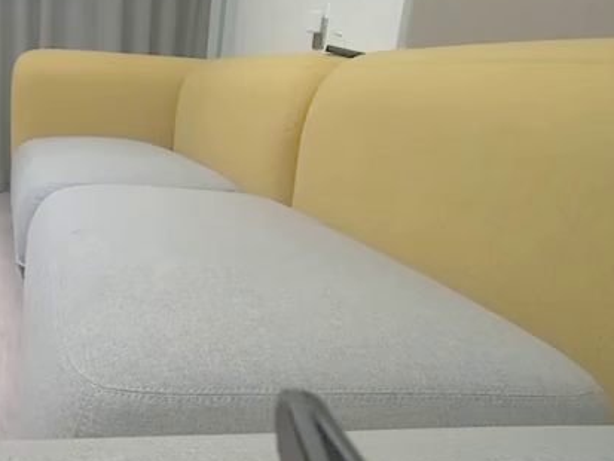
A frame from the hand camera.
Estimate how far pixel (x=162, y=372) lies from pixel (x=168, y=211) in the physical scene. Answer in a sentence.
Measured in 3D, the distance from pixel (x=168, y=211) to pixel (x=162, y=372) is 663 mm.
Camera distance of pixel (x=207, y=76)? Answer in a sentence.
In camera coordinates, pixel (x=207, y=76) has a depth of 2475 mm.
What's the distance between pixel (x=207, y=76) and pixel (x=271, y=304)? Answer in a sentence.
The direct distance between pixel (x=207, y=76) and pixel (x=271, y=304) works out to 1825 mm.
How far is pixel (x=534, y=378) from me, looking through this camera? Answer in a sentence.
From the viewpoint of this photo, pixel (x=534, y=378) is 758 mm away.
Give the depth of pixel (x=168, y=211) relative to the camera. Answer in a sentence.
The distance between the lens and pixel (x=168, y=211) is 1247 mm.
